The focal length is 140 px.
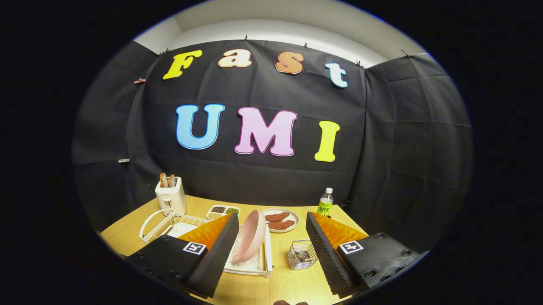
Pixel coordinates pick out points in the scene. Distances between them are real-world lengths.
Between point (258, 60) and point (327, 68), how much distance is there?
540 mm

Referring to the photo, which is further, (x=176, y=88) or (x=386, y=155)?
(x=386, y=155)

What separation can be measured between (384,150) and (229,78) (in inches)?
47.78

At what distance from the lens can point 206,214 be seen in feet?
1.912

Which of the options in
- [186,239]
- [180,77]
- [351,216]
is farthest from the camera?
[351,216]

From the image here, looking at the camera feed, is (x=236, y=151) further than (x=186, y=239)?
Yes

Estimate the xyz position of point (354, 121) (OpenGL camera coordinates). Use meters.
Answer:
(0.610, 0.326, -0.913)

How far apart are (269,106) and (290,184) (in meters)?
0.582

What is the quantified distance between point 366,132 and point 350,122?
19.3 cm

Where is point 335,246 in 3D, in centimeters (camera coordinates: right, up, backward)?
(4.1, -6.9, -6.8)

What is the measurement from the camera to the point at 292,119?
81.2 centimetres

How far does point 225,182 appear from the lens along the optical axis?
0.806m

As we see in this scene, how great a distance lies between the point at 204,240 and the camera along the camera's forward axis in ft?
0.249

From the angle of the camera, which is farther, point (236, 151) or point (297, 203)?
point (297, 203)

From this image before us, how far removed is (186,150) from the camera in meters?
0.731

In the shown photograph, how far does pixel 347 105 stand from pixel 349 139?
307 millimetres

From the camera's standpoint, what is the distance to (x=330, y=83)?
0.843 meters

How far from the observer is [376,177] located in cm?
82.8

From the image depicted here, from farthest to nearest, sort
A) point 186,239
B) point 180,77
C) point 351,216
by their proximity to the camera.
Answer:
1. point 351,216
2. point 180,77
3. point 186,239

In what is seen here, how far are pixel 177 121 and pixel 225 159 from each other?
43.3 centimetres

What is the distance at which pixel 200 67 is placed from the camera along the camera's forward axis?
2.160ft

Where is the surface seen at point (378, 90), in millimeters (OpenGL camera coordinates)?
(898, 669, -804)

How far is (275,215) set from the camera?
646 millimetres
